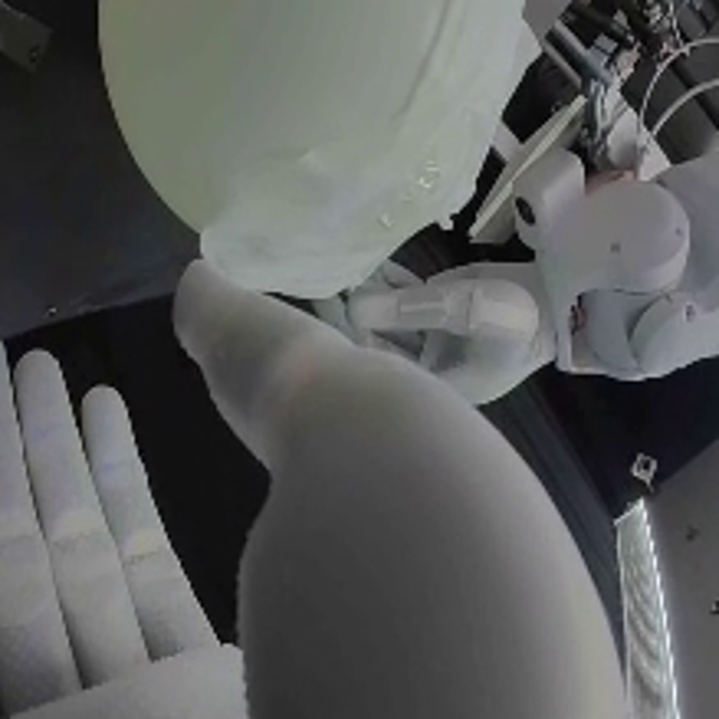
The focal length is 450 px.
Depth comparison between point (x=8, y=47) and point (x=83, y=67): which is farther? Point (x=83, y=67).
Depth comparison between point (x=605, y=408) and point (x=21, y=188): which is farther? Point (x=605, y=408).
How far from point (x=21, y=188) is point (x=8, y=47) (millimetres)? ~66 millimeters.
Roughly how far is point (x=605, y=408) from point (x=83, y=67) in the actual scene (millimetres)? ~2451 millimeters.
